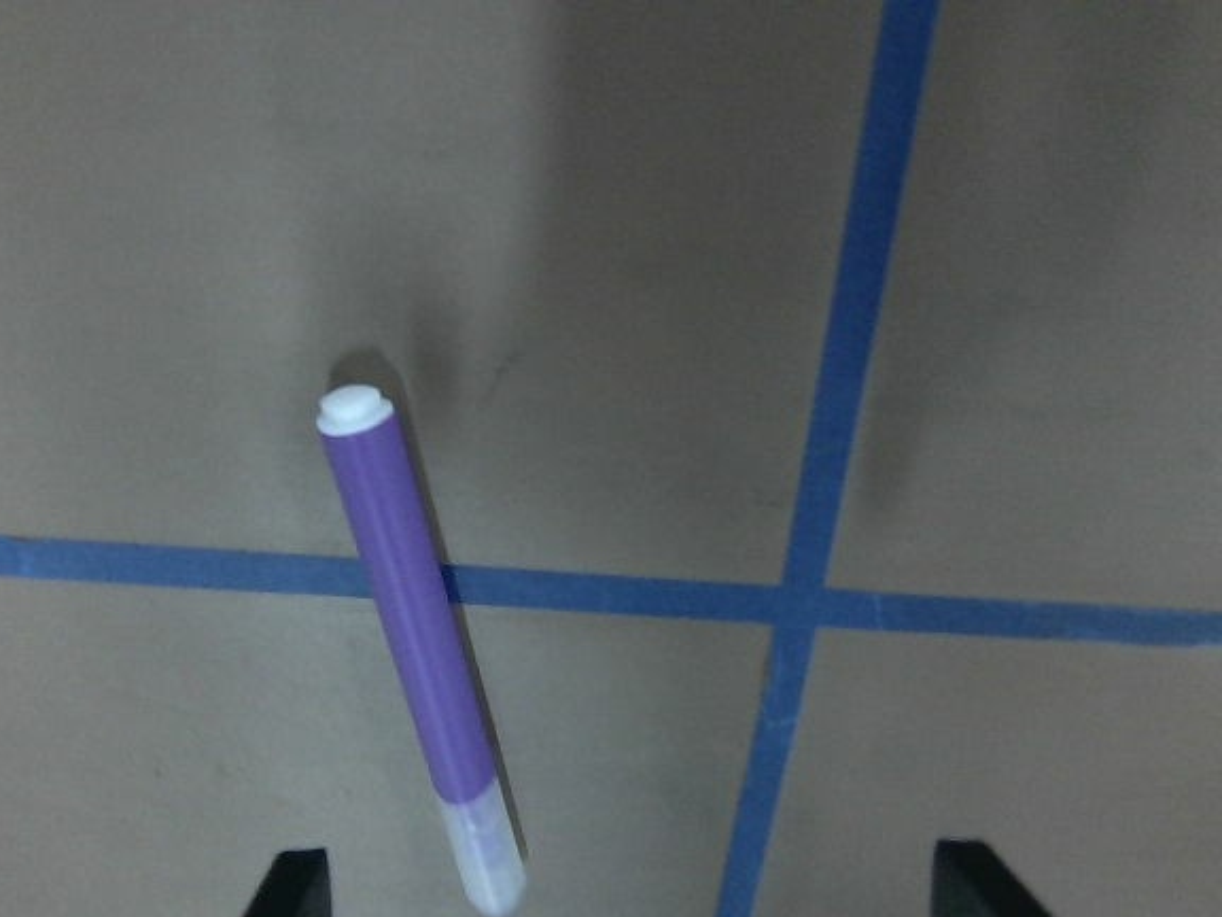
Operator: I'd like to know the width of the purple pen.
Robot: 0.015 m
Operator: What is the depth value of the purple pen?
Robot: 0.192 m
